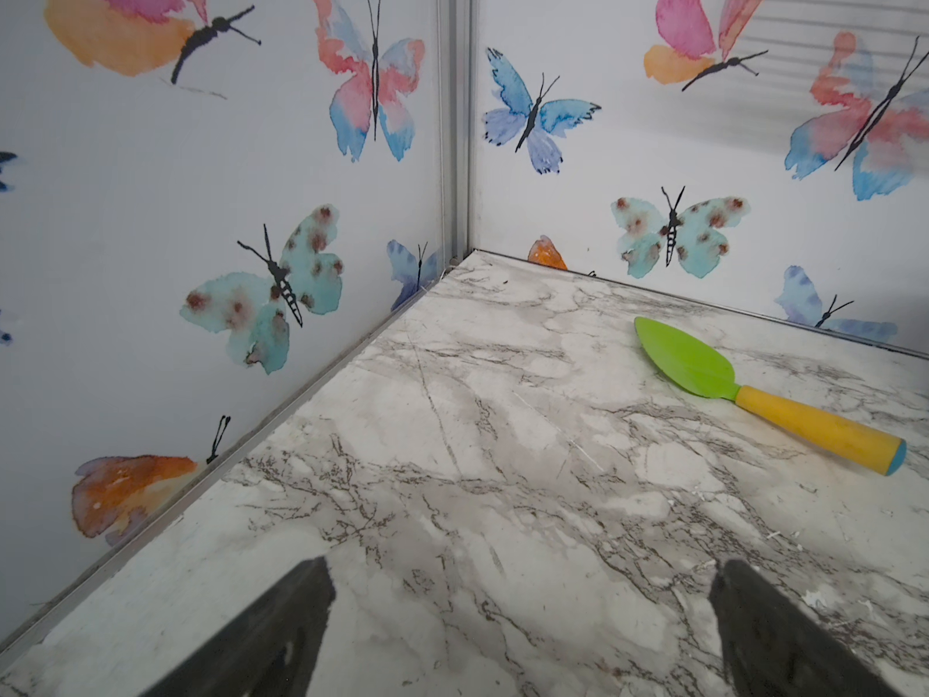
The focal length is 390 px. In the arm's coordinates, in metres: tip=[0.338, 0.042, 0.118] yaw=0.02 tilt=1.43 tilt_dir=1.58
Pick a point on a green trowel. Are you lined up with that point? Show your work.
Green trowel: pixel (754, 392)
Spot straight below the gripper: below the picture
Error right in the picture ≈ 0.202 m
Error up in the picture ≈ 0.191 m
Picture right, in the arm's axes = (cos(yaw), sin(yaw)) = (cos(0.02), sin(0.02)) = (1.000, 0.020)
Picture up, in the arm's axes = (-sin(yaw), cos(yaw)) = (-0.020, 1.000)
Move = error right × picture right + error up × picture up = 0.202 × (1.000, 0.020) + 0.191 × (-0.020, 1.000) = (0.198, 0.195) m
Target = tip + move = (0.338, 0.042) + (0.198, 0.195) = (0.536, 0.237) m
Distance to move = √(0.198² + 0.195²) = 0.278 m
Lined up (within 0.02 m)? 0.278 ≥ 0.02, so no
